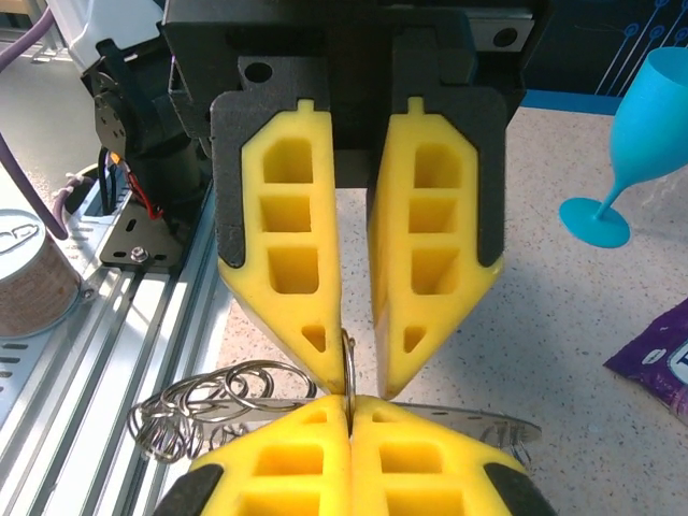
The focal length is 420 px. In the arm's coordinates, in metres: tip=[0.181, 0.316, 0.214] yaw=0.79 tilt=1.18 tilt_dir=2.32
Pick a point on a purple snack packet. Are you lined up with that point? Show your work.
Purple snack packet: pixel (653, 360)
Spot straight below the gripper: below the image
Offset right in the image ≈ 0.260 m
Offset up in the image ≈ 0.123 m
Image right, in the arm's axes = (cos(yaw), sin(yaw)) = (cos(0.79), sin(0.79)) = (0.704, 0.710)
Image up, in the arm's axes = (-sin(yaw), cos(yaw)) = (-0.710, 0.704)
Move = offset right × image right + offset up × image up = 0.260 × (0.704, 0.710) + 0.123 × (-0.710, 0.704) = (0.096, 0.271) m
New position = tip + move = (0.181, 0.316) + (0.096, 0.271) = (0.277, 0.587) m
Distance to move = √(0.096² + 0.271²) = 0.288 m
Lined up (within 0.02 m)? 0.288 ≥ 0.02, so no
